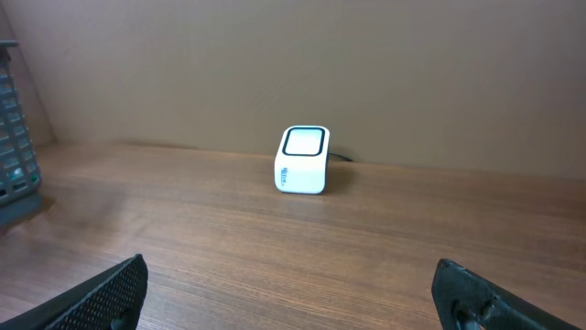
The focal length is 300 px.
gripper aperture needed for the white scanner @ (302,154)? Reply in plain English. About 3.6 inches, judging by the image.
